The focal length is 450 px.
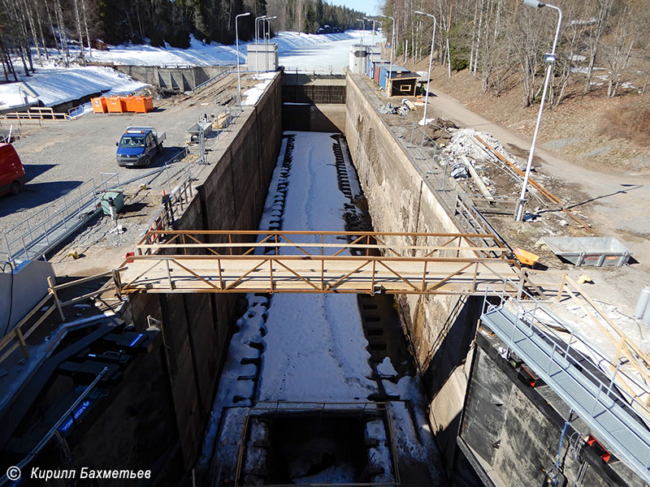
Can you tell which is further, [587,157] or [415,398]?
[587,157]

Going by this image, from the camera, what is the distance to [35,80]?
158 ft

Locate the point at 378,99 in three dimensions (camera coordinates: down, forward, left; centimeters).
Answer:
(-1208, 3741, -446)

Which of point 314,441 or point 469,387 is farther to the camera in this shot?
point 314,441

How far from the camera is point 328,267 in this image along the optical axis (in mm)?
11273

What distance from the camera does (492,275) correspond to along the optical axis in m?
10.8

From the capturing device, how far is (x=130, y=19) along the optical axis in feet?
253

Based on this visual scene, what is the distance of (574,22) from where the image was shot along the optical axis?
3012cm

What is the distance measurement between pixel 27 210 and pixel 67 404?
1069 centimetres

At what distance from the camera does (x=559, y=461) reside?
8203 millimetres

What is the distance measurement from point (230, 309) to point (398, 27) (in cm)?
7045

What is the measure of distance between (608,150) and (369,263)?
17.2 metres

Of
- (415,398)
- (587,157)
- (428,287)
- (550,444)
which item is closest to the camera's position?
(550,444)

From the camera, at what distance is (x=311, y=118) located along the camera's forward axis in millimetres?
48875

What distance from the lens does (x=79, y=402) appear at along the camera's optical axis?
771 cm

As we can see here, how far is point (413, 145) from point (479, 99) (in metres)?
17.8

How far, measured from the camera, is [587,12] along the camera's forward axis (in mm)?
30469

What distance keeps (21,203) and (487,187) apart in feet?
57.6

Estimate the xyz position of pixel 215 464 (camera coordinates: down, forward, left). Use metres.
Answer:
(6.35, 12.80, 3.13)

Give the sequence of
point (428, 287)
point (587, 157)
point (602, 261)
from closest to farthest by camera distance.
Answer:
point (428, 287) < point (602, 261) < point (587, 157)

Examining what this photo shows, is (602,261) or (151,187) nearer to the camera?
(602,261)

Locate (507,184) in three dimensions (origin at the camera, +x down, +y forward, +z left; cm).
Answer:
(-241, 1823, -745)

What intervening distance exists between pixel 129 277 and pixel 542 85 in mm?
31675
